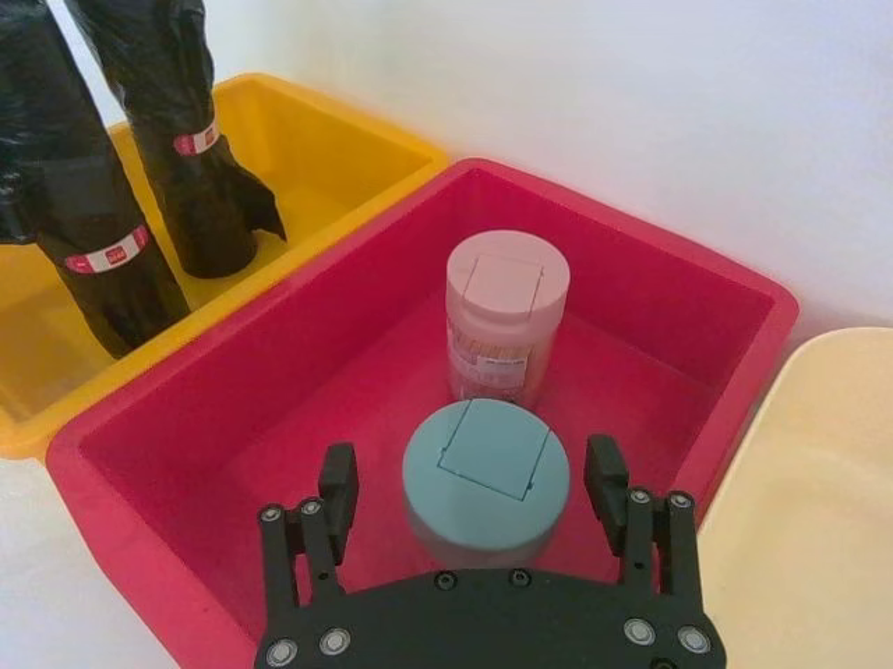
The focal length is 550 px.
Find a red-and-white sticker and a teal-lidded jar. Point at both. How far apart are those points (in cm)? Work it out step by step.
Red-and-white sticker: at (122, 251), depth ~ 23.2 cm
Teal-lidded jar: at (484, 466), depth ~ 15.8 cm
Gap in the image plane ~ 16.7 cm
Depth gap = 23.2 - 15.8 = 7.4 cm
Total distance = sqrt(gap in the image plane**2 + depth gap**2) = sqrt(16.7**2 + 7.4**2) = 18.3 cm
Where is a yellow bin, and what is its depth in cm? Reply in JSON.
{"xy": [336, 166], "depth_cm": 35.3}
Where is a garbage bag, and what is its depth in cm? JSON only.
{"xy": [147, 42], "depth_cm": 22.6}
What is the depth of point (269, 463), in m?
0.25
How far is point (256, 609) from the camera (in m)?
0.21
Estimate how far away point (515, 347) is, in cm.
21.9
